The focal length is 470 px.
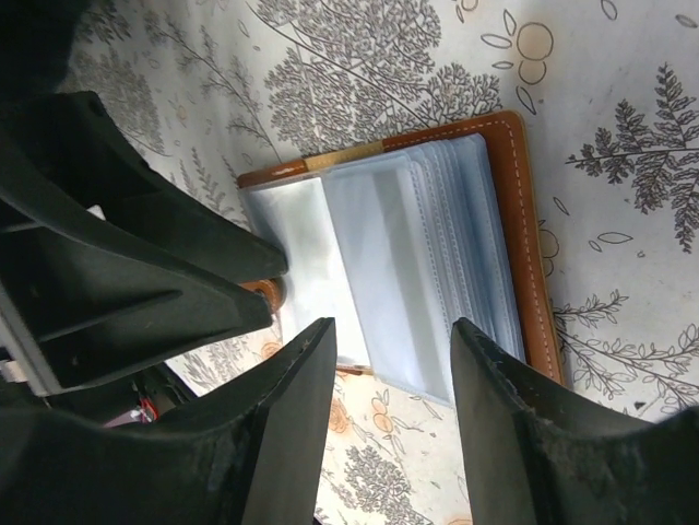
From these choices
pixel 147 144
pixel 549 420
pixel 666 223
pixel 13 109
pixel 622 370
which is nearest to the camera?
pixel 549 420

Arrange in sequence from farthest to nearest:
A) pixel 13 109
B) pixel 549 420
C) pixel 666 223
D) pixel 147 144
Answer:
pixel 147 144, pixel 13 109, pixel 666 223, pixel 549 420

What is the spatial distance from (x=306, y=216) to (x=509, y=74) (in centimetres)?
10.7

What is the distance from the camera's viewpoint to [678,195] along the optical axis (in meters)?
0.115

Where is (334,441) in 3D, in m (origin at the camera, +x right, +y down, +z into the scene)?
(-0.008, 0.105, 0.279)

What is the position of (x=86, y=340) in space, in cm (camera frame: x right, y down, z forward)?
(-10.0, 3.0, 19.0)

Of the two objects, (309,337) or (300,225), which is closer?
(309,337)

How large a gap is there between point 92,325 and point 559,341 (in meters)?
0.171

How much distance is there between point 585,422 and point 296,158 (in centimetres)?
17.7

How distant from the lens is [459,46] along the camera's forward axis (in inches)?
5.69

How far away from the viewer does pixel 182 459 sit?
1.84 inches

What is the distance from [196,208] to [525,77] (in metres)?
0.158

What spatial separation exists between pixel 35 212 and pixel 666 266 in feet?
0.629

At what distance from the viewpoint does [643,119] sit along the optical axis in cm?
11.5

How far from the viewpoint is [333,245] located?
20.5cm

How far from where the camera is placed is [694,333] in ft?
0.404

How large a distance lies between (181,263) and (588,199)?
143 mm

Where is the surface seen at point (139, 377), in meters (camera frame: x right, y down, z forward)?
(-0.198, 0.109, 0.464)

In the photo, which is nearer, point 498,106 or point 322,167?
point 498,106

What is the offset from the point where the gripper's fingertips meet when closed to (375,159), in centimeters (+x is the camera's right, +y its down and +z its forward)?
(-0.5, -5.5, 1.3)

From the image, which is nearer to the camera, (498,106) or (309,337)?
(309,337)

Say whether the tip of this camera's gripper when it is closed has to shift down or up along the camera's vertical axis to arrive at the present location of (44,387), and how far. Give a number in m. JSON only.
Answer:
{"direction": "down", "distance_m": 0.025}

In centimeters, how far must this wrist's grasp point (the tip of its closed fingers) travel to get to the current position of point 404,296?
2.4

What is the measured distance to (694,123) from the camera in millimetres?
108

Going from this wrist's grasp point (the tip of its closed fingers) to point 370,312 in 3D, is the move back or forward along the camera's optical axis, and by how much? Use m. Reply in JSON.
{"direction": "forward", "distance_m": 0.044}

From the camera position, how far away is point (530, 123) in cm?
13.7

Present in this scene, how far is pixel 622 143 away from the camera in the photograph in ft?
0.397
